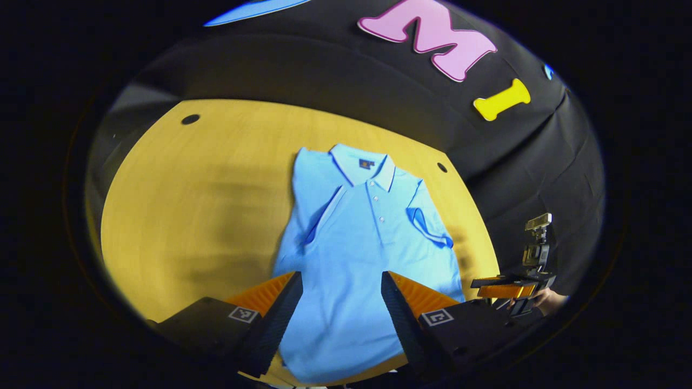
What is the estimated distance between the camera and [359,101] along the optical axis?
1.360 feet

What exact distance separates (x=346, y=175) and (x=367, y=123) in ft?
0.977

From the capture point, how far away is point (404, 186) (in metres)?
0.403

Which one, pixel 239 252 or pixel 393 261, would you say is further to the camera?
pixel 393 261

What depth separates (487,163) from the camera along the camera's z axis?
611 millimetres

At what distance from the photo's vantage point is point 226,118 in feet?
1.044

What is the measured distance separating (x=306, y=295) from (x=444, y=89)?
61.8 cm

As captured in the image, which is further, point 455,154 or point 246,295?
point 455,154

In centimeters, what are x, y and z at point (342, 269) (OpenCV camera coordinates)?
(-0.4, 11.7, 23.2)

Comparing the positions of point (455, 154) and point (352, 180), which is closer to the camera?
point (352, 180)

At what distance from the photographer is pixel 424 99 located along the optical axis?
0.388 metres

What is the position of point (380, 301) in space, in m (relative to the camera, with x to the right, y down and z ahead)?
(0.055, 0.181, 0.220)

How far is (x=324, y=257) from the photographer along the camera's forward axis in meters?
0.234

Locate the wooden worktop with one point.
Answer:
[178,205]

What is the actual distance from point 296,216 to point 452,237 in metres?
0.385

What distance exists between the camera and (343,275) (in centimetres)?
22.7

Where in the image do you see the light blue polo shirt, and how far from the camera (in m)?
(357, 248), 0.262 m

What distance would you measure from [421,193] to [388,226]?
0.543ft

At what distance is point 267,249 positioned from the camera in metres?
0.212
